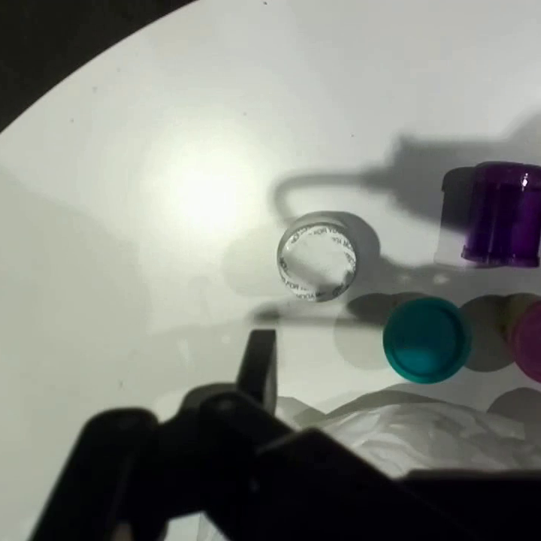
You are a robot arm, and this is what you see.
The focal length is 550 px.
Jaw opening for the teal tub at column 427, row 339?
roughly 4.9 centimeters

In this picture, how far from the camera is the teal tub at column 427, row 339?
Looks like 32.0 centimeters.

